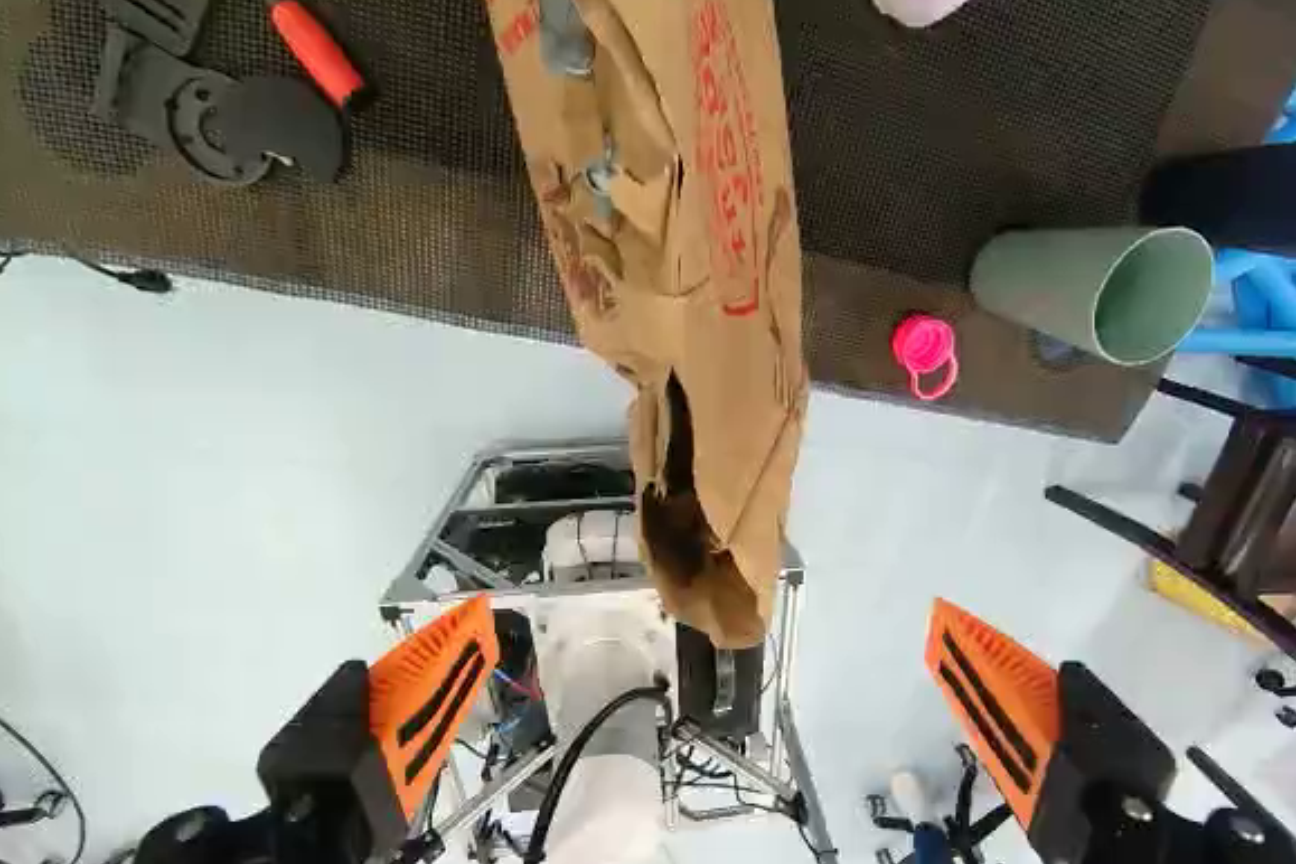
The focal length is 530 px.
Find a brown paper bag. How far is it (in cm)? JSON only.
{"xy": [639, 57], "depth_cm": 14.4}
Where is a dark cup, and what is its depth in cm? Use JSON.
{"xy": [1285, 213], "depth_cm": 37.2}
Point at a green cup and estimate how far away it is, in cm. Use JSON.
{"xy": [1086, 294], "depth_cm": 35.9}
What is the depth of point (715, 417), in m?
0.22
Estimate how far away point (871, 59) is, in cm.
41.3
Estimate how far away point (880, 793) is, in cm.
198.2
